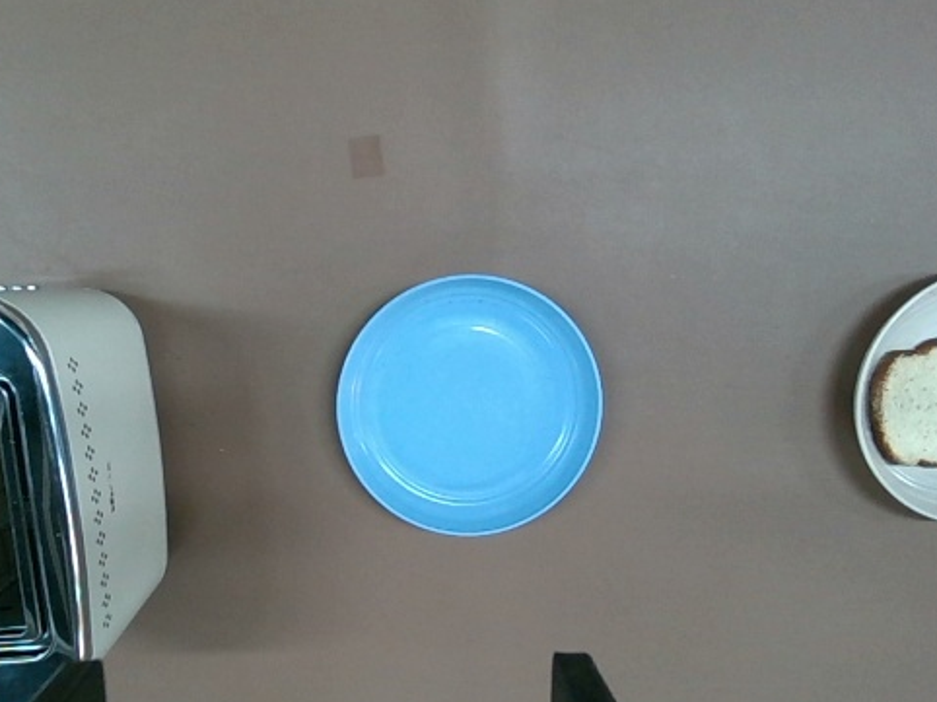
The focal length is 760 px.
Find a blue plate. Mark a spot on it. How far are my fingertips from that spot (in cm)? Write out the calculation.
Where the fingertips would meet: at (334, 674), depth: about 16.4 cm
Blue plate: at (473, 395), depth: about 58.0 cm
Forward = object depth - fingertip depth = 58.0 - 16.4 = 41.6 cm
Right of the fingertips: about 8.1 cm
Down from the fingertips: about -5.7 cm
Distance = sqrt(forward^2 + right^2 + down^2) = sqrt(41.6^2 + 8.1^2 + (-5.7)^2) = 42.8 cm
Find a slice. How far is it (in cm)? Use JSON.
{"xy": [934, 391], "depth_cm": 56.6}
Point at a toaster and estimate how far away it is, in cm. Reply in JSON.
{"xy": [14, 389], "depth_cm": 40.3}
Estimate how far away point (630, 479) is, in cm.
59.6
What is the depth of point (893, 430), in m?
0.572
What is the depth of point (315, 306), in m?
0.577
